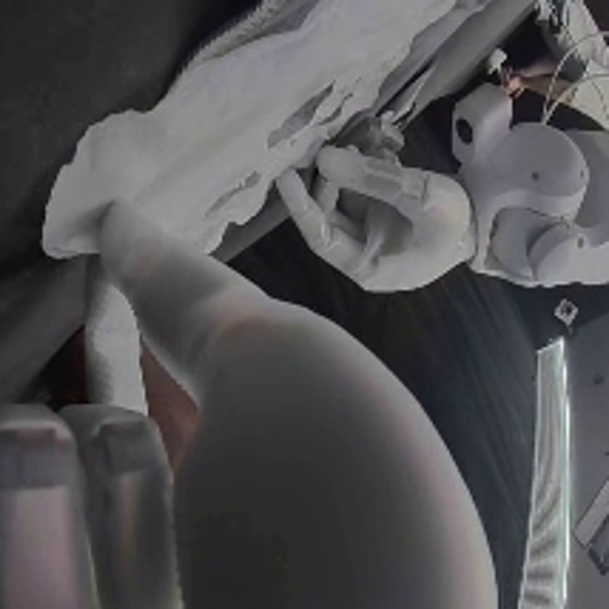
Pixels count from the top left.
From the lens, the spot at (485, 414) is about 65.0 inches away.
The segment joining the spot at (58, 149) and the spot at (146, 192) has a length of 2.0 inches.
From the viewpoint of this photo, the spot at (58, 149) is 3.0 inches away.
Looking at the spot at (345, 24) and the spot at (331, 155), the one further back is the spot at (331, 155).
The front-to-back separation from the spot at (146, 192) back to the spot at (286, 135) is 2.7 inches.
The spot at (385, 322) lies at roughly 56.0 inches from the camera.
